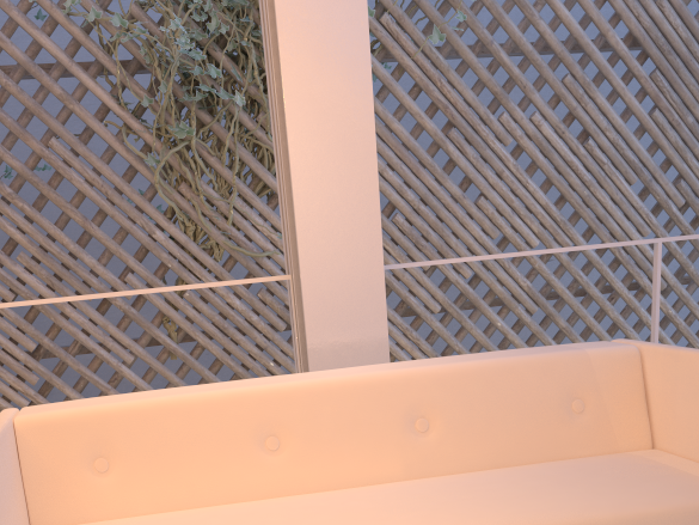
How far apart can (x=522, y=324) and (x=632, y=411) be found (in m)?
2.26

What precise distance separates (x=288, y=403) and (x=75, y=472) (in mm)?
314

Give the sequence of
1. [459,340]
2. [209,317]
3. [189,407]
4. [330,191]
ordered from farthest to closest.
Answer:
[459,340]
[209,317]
[330,191]
[189,407]

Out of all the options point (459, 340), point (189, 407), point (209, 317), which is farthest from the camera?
point (459, 340)

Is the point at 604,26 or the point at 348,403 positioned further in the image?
the point at 604,26

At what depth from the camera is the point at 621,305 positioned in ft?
17.0

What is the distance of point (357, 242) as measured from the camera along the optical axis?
1.85m

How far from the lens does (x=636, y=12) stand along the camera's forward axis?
3.83m

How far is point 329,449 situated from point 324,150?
0.59 m

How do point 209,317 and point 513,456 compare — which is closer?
point 513,456

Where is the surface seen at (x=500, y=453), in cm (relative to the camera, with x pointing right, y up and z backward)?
(22, -27, -147)

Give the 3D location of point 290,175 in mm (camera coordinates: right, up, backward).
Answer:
(-98, 131, -1827)

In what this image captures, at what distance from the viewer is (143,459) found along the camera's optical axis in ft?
4.52

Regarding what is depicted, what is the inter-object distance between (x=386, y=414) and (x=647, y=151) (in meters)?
2.73

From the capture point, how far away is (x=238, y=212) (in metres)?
3.42

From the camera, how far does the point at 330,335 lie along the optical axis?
183 centimetres

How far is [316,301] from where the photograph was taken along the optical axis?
1.83 m

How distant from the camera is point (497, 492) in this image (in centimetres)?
126

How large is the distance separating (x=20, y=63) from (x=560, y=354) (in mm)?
2186

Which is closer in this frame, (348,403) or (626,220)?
(348,403)

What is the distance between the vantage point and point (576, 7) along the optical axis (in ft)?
16.8

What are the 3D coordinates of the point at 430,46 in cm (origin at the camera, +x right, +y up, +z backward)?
(25, 62, -360)

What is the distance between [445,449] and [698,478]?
0.36m
